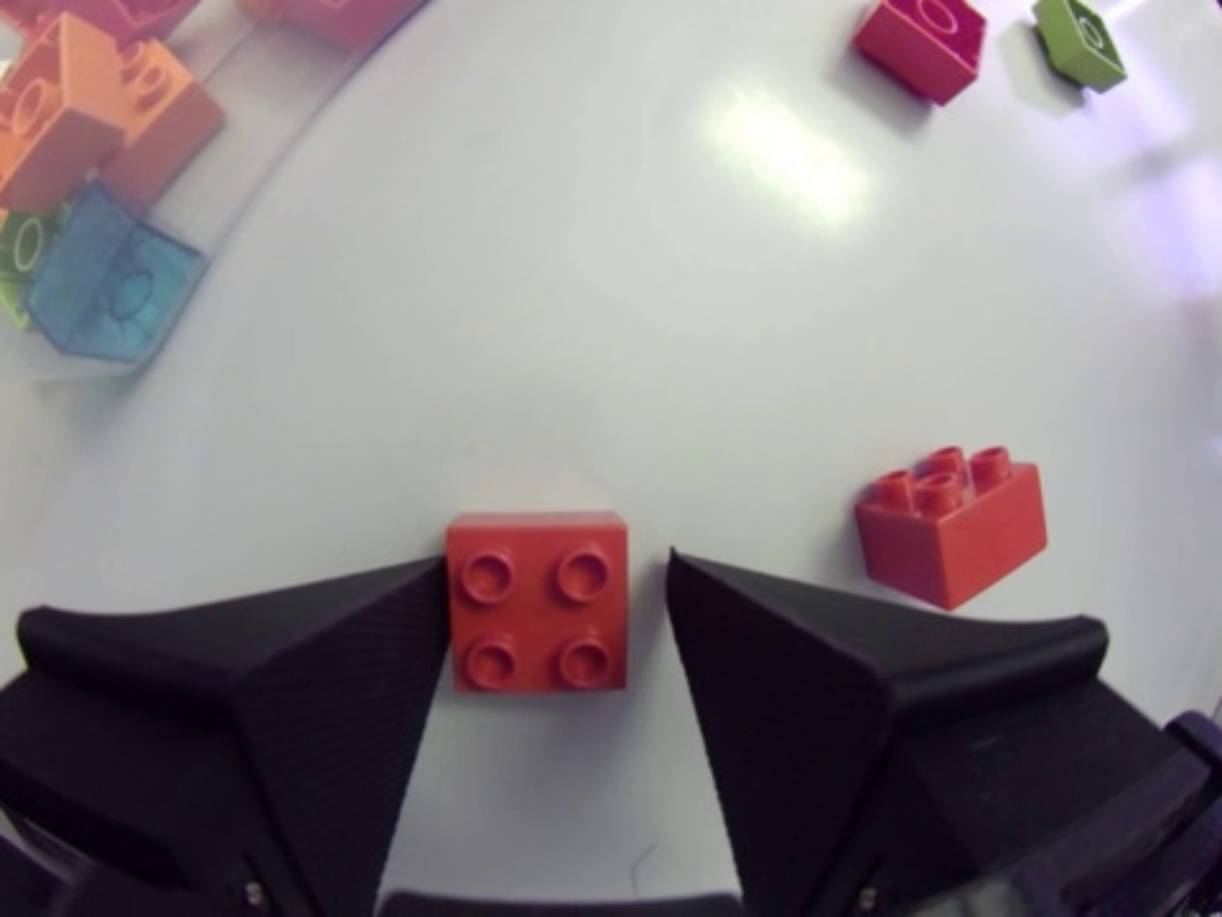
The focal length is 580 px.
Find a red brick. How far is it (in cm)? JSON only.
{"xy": [538, 602], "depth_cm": 9.4}
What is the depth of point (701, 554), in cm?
11.7
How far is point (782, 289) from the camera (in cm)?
11.9
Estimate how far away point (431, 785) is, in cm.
11.3
